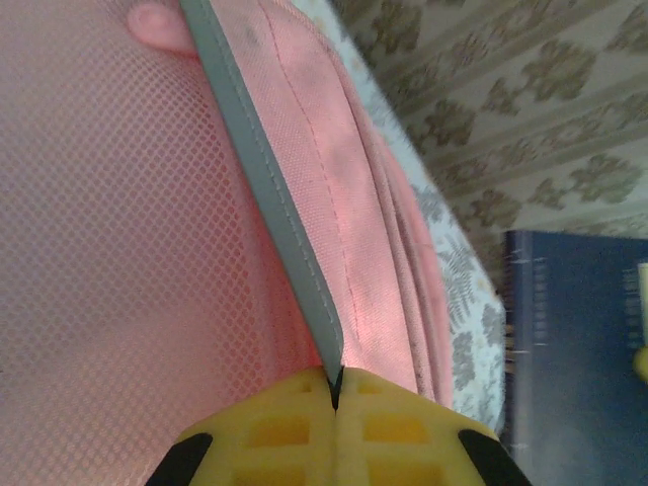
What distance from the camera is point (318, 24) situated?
1.401 ft

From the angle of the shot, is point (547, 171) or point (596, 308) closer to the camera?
point (596, 308)

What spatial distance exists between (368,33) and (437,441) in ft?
1.807

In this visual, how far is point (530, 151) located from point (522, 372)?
36.9 centimetres

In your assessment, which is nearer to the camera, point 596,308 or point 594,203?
point 596,308

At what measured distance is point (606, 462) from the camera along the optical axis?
0.212 metres

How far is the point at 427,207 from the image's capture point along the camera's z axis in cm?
49.0

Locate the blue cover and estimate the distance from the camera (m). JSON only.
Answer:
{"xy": [576, 344], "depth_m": 0.217}

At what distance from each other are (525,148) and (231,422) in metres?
0.523

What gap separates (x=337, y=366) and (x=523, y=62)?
476 millimetres

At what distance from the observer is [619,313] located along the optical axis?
0.732ft

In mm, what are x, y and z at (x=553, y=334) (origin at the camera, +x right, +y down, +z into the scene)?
(124, 50, 215)

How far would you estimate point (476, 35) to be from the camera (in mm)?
449

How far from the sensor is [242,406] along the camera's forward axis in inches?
2.85

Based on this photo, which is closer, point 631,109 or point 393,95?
point 631,109

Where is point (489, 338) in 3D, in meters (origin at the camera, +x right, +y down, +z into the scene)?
(0.216, 0.127, 0.523)

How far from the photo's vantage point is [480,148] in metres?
0.524

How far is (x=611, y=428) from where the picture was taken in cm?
21.5
